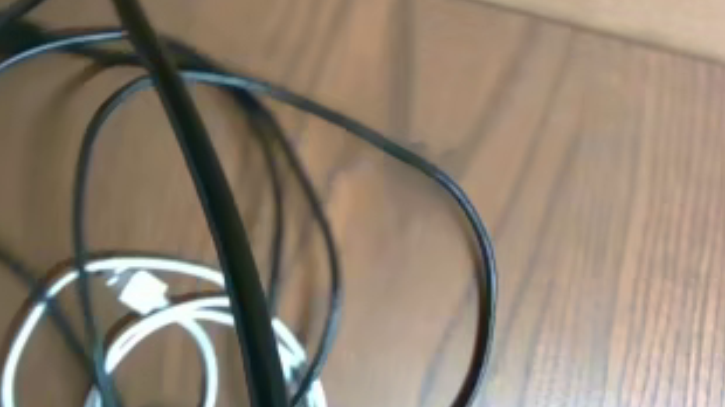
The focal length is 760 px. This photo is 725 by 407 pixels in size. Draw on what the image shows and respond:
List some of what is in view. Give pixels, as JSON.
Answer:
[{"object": "black cable", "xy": [204, 160]}]

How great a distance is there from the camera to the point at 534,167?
353mm

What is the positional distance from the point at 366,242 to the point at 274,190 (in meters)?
0.046

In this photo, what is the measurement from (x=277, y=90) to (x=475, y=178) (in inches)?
3.79

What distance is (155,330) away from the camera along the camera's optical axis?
1.019ft

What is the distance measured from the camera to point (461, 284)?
33.9 centimetres

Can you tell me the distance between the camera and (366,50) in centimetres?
34.6

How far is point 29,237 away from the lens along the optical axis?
307mm

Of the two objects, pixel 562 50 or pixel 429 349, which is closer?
pixel 429 349

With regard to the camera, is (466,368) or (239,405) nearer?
(239,405)

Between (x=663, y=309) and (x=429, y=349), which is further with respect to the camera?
(x=663, y=309)

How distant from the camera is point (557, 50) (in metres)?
0.363

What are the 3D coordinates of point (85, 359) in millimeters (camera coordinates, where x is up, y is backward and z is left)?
(-65, -303, 116)

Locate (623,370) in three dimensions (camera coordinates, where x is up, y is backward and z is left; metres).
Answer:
(-0.074, -0.347, -0.114)

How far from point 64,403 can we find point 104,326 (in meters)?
0.036

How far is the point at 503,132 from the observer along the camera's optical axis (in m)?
0.353

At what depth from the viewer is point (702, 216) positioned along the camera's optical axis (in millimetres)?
365

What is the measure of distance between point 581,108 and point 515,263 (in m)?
0.077
